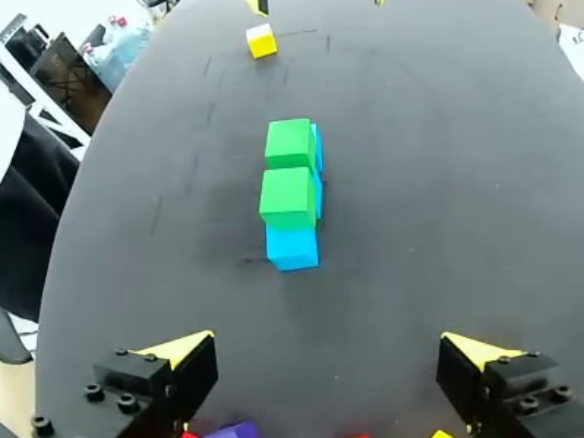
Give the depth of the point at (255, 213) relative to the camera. I'd say 257 millimeters.
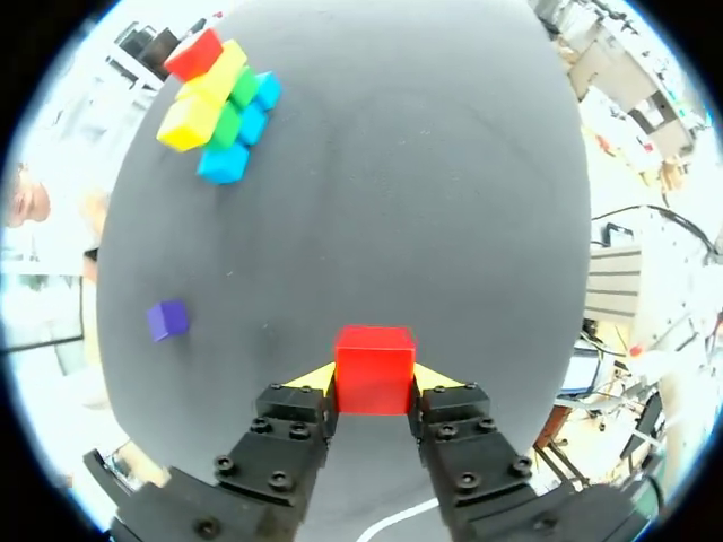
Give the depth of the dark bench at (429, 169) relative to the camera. I'd say 167 millimeters.
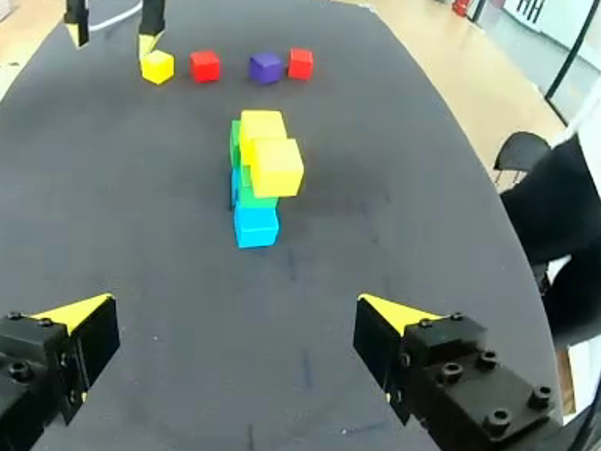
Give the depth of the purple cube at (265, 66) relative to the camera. I'd say 377 millimeters.
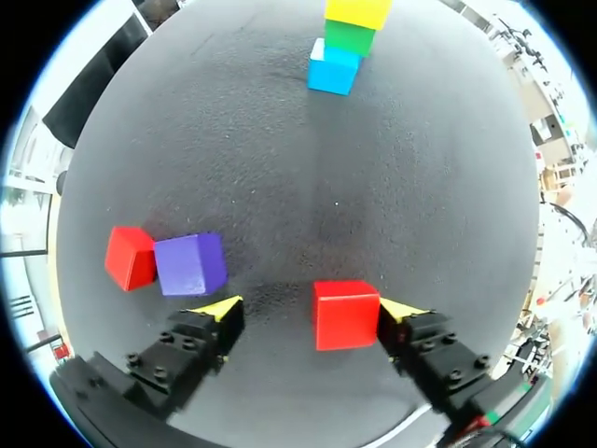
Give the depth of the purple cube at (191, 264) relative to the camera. I'd say 82 millimeters.
